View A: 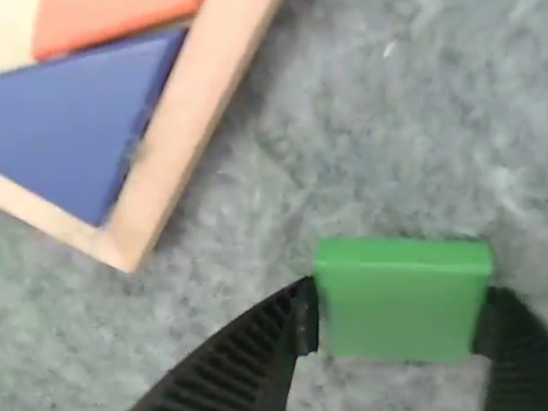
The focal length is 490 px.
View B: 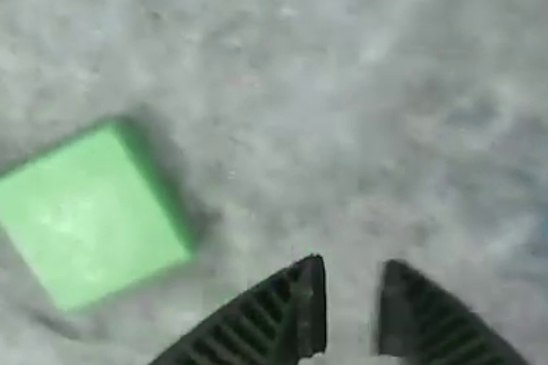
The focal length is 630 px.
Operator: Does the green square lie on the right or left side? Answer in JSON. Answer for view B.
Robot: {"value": "left"}
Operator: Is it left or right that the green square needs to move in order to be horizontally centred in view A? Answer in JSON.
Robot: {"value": "left"}
